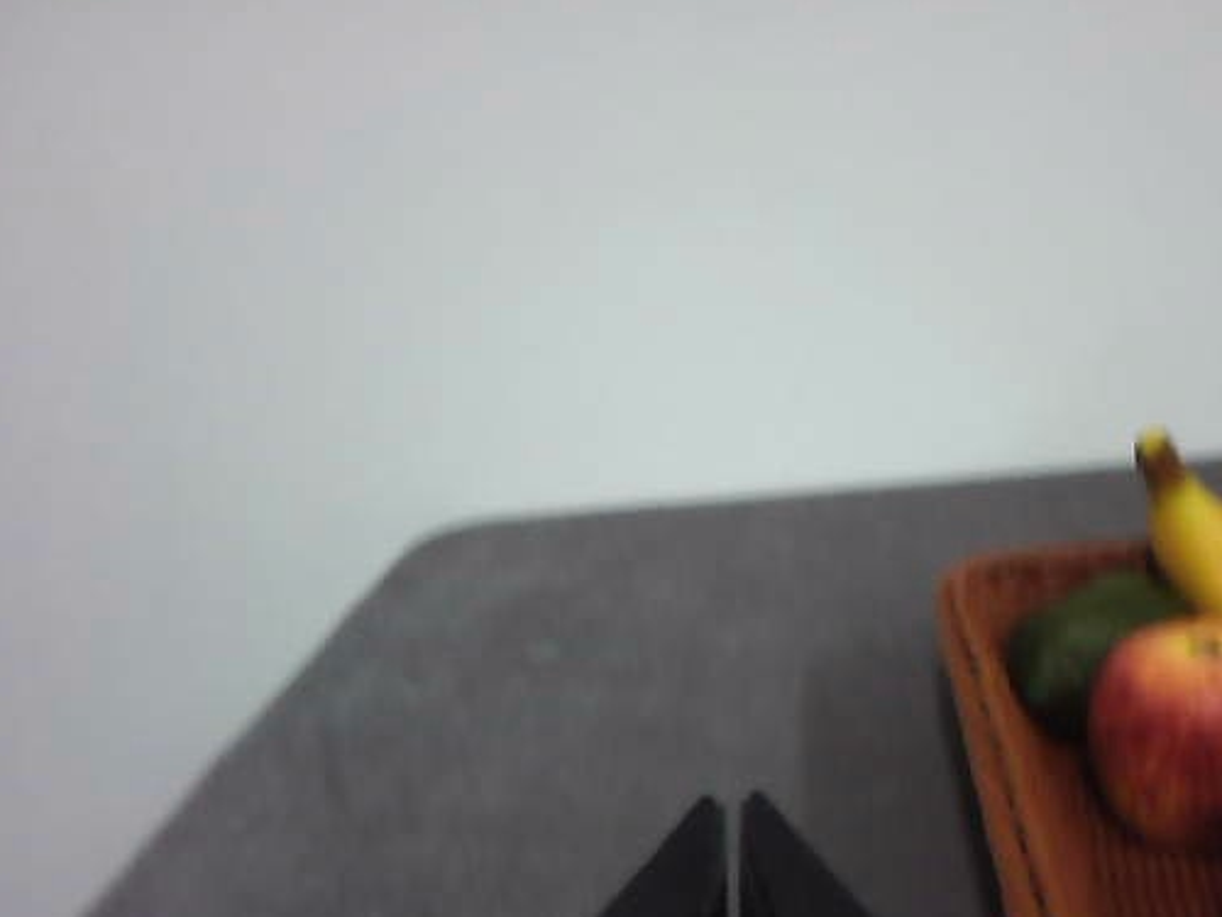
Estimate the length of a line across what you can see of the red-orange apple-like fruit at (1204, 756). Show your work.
Real size: about 7.4 cm
Edge pixels: (1204, 615), (1204, 847)
Size in the image = 847 - 615 = 232 px
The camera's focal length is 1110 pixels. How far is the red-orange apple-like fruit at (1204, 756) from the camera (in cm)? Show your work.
Depth = focal length * real size / size in the image = 1110 * 7.4 / 232 = 35.4 cm
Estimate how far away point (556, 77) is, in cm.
65.8
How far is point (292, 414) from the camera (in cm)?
74.6
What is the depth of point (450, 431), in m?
0.749
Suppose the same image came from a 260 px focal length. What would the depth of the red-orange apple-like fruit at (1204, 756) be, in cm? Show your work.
Depth = focal length * real size / size in the image = 260 * 7.4 / 232 = 8.3 cm
